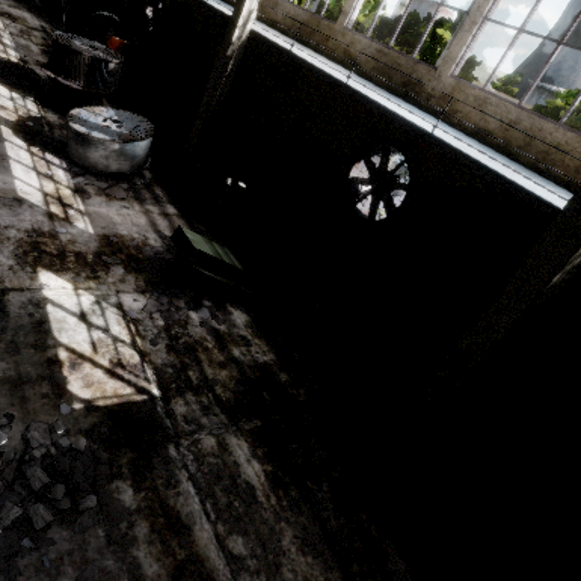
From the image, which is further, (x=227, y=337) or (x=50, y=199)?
(x=50, y=199)

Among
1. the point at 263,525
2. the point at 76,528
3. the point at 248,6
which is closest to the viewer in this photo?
the point at 76,528

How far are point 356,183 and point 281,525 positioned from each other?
942 centimetres

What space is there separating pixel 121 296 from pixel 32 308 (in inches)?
57.7

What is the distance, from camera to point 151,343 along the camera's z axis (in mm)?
7276

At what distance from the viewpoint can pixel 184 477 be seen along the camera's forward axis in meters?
5.82

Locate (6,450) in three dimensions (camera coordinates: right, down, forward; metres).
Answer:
(-3.06, 1.70, 5.03)

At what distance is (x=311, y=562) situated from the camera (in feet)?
19.0

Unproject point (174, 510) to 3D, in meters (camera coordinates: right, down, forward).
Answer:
(-1.31, 2.40, 5.44)

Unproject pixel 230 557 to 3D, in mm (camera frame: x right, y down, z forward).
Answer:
(-677, 2807, 5354)

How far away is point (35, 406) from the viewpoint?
18.3 feet

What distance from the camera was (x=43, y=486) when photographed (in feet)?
16.1

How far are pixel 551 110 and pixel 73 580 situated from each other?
2665 centimetres

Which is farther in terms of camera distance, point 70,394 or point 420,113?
point 420,113

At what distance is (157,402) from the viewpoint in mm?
6488

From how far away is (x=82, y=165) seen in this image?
10.7 metres

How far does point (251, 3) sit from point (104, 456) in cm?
1156

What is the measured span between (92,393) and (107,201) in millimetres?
5371

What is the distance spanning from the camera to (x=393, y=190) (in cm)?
1285

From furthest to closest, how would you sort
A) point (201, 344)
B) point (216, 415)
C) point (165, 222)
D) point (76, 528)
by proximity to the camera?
1. point (165, 222)
2. point (201, 344)
3. point (216, 415)
4. point (76, 528)

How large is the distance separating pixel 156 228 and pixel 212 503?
6.10 metres

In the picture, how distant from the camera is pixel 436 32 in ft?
95.6
